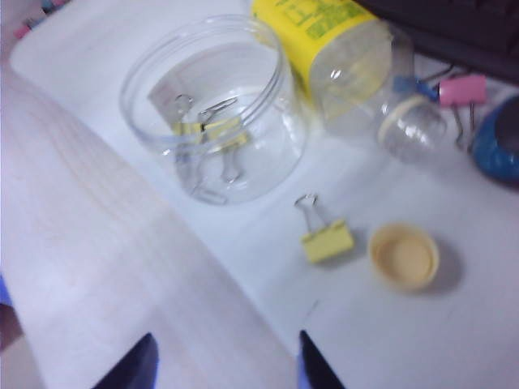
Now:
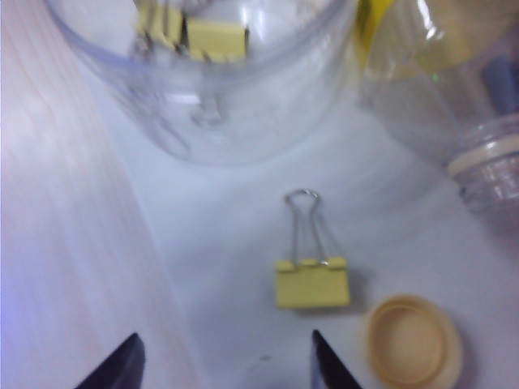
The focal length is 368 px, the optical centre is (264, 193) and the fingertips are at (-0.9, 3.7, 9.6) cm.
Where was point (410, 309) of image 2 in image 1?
[397, 236]
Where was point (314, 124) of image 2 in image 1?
[300, 156]
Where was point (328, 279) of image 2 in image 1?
[335, 235]
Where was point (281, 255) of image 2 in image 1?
[302, 234]
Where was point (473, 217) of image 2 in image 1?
[414, 168]
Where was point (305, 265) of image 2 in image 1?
[318, 231]
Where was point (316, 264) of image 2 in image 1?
[325, 228]
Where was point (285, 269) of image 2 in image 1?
[306, 238]
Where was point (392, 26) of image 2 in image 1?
[312, 79]
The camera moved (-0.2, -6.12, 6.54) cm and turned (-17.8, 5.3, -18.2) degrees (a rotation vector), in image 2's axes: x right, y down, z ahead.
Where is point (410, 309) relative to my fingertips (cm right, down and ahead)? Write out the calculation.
Same point in image 1: (397, 236)
Lens distortion: small
With the camera's turn undone = (397, 236) rotated by (17.8, -5.3, 18.2) degrees = (358, 156)
Parallax in y = 156 - 309 = -153 px
Pixels from centre = 156 - 193 = -37 px
Depth = (focal length · move down - pixels from centre · move ahead) / parallax = (368 · (-6.12) - (-37) · 6.54) / (-153) = (-2252.16 - (-241.98)) / (-153) = -2010.18 / (-153) = 13.1 cm
Right of the camera = (x - centre x) · depth / focal length = (410 - 264) · 13.1 / 368 = 5.2 cm
Down from the camera = (y - centre y) · depth / focal length = (309 - 193) · 13.1 / 368 = 4.1 cm
Offset = (right, down, depth) - fingertips = (5.2, 4.1, 13.1) - (-0.9, 3.7, 9.6) = (6.1, 0.4, 3.5) cm
Between the fingers? no
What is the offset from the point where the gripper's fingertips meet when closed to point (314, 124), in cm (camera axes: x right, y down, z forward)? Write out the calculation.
Same point in image 1: (300, 156)
Lens distortion: small
With the camera's turn undone = (300, 156) rotated by (17.8, -5.3, 18.2) degrees = (297, 44)
Parallax in y = 44 - 124 = -80 px
Pixels from centre = 44 - 193 = -149 px
Depth = (focal length · move down - pixels from centre · move ahead) / parallax = (368 · (-6.12) - (-149) · 6.54) / (-80) = (-2252.16 - (-974.46)) / (-80) = -1277.7 / (-80) = 16.0 cm
Right of the camera = (x - centre x) · depth / focal length = (314 - 264) · 16.0 / 368 = 2.2 cm
Down from the camera = (y - centre y) · depth / focal length = (124 - 193) · 16.0 / 368 = -3.0 cm
Offset = (right, down, depth) - fingertips = (2.2, -3.0, 16.0) - (-0.9, 3.7, 9.6) = (3.1, -6.7, 6.4) cm
Between the fingers? no
